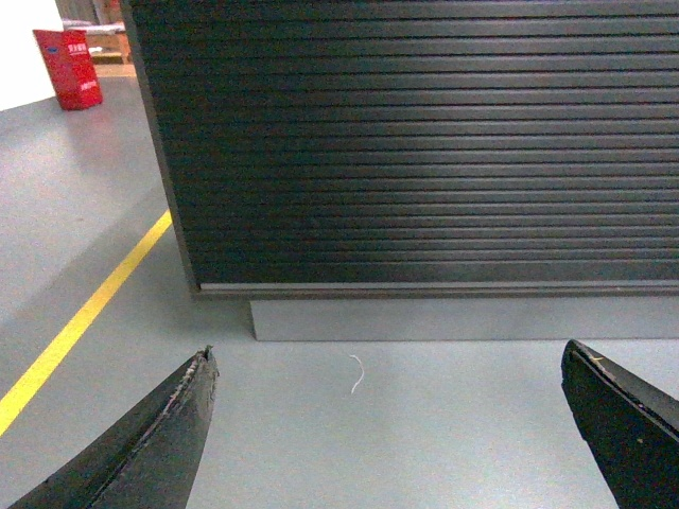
The camera is separated from the spot at pixel (258,259) by 76.9cm.
The distance between the lens and the spot at pixel (238,56) is 61.0cm.
Relative to the camera, the spot at pixel (239,318) sits at a depth of 97.9cm.
The spot at pixel (238,56) and the spot at pixel (353,267) sit about 38.3cm from each other.
The distance of the spot at pixel (242,323) from the spot at pixel (184,402) is about 91.0cm.
The real-world distance between the spot at pixel (258,259) and the spot at pixel (239,318) is approximately 26.4cm.
The scene depth at the spot at pixel (184,402) is 8.3cm.
